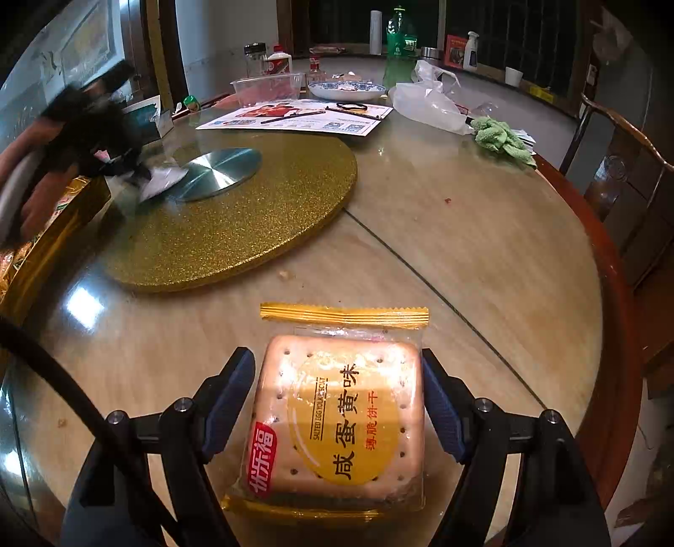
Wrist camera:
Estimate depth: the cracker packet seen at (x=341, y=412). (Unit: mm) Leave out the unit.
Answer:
89
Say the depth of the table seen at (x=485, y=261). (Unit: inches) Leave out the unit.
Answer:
7.6
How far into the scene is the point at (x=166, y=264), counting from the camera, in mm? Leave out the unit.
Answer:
174
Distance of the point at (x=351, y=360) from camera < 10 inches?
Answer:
yep
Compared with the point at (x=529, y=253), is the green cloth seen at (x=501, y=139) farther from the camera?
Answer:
yep
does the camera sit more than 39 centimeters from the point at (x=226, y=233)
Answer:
nope
